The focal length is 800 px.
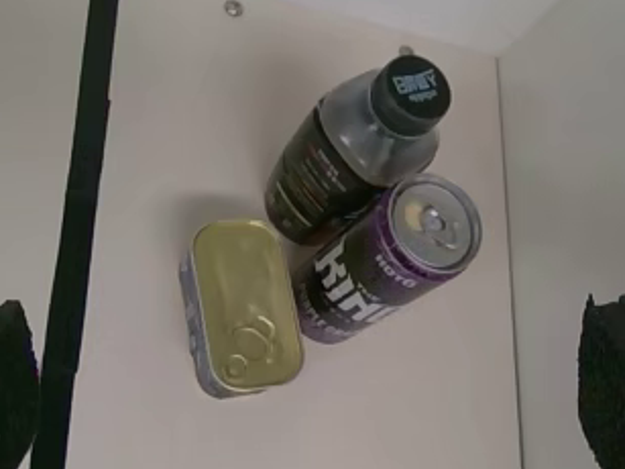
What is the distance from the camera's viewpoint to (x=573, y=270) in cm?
53.5

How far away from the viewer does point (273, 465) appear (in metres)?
0.484

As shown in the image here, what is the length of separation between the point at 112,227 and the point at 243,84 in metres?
0.143

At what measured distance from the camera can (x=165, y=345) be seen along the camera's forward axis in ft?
1.599

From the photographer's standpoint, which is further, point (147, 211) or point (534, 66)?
point (534, 66)

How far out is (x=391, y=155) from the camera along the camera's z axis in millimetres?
433

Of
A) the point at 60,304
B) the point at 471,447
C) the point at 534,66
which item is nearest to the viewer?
the point at 60,304

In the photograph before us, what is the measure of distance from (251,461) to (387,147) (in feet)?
0.671

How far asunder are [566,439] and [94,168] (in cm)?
35.0

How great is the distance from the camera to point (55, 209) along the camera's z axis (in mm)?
493

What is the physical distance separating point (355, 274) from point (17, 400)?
336 mm

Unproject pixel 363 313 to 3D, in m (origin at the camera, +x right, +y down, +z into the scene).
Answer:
(0.030, 0.045, 0.460)

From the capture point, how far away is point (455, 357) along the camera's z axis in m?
0.557

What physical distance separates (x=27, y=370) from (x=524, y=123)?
55.9 centimetres

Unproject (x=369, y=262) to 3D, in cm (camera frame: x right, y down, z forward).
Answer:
(3.0, 1.5, 41.7)

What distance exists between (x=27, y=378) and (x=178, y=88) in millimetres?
464

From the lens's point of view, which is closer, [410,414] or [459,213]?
[459,213]

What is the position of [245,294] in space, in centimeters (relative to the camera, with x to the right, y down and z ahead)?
(-3.8, 3.5, 46.6)

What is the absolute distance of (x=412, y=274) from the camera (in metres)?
0.401

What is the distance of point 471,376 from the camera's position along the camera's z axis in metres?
0.557

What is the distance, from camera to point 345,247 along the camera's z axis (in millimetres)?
439

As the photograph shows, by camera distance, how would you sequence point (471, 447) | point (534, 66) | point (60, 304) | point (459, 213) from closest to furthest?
1. point (459, 213)
2. point (60, 304)
3. point (471, 447)
4. point (534, 66)
